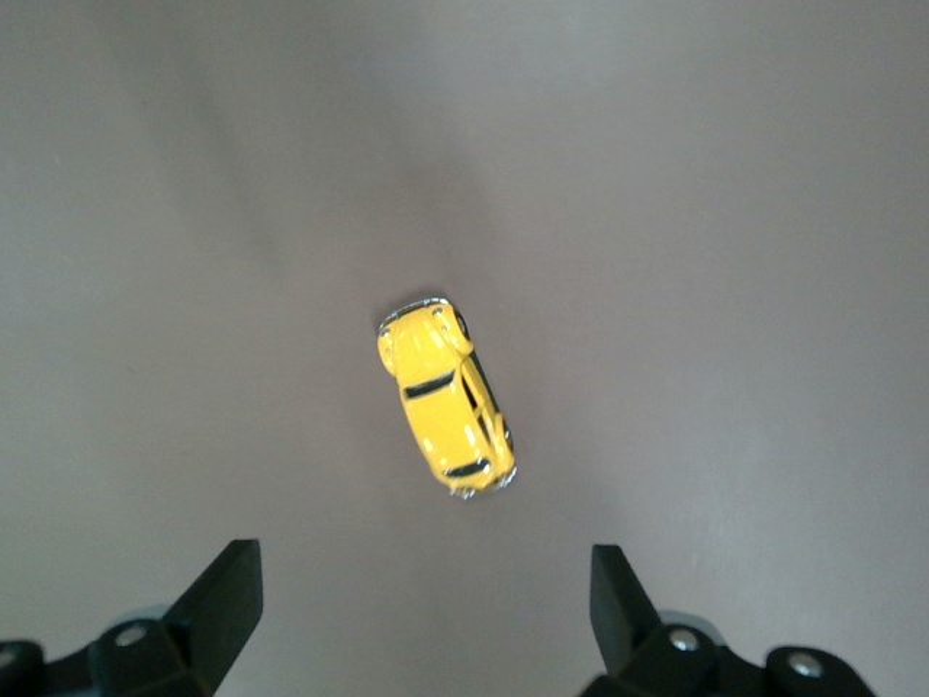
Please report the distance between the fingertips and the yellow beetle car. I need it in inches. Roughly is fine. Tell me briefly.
Around 5 inches, I'd say.

